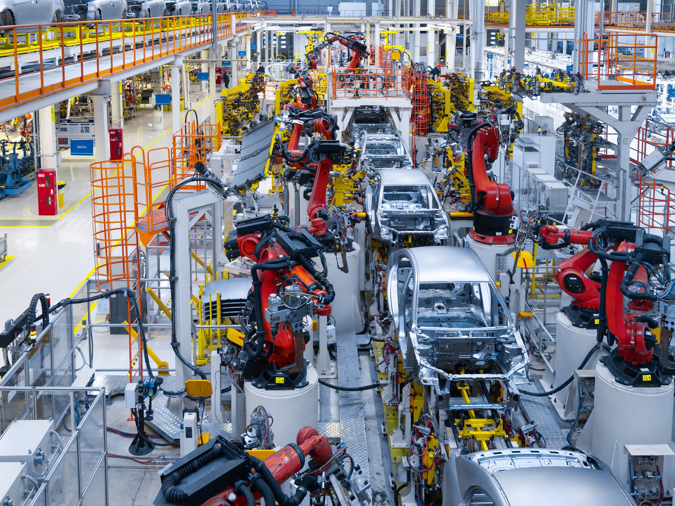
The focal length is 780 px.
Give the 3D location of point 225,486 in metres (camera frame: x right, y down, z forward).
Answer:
(-0.54, 1.12, 3.73)

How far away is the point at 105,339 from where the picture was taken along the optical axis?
10019 millimetres

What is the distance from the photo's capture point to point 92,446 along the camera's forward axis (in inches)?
241

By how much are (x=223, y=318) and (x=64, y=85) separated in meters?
4.90

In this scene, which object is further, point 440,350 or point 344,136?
point 344,136

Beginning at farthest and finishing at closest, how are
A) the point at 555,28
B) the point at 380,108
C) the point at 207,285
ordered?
the point at 555,28
the point at 380,108
the point at 207,285

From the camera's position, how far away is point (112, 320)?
33.1ft

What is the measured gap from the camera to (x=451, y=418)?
6496 mm

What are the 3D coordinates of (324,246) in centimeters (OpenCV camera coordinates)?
(-16, -8, 944)

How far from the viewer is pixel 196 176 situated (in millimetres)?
7756

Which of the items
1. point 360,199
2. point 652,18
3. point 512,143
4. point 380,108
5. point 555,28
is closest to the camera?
point 360,199

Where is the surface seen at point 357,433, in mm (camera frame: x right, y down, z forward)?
(195, 1726, 7399)

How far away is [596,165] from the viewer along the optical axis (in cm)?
1618

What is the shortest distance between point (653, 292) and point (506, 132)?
7.68 meters

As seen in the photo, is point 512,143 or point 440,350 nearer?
point 440,350

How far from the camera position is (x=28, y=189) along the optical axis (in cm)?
1914

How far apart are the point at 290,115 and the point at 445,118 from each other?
32.2 feet

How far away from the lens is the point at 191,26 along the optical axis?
2568cm

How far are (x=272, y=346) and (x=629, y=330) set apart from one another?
3.01 meters

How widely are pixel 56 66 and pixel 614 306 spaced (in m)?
9.54

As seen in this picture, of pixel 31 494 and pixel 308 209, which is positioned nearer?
pixel 31 494

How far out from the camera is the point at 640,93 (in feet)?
35.7

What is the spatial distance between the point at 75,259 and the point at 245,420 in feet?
24.9
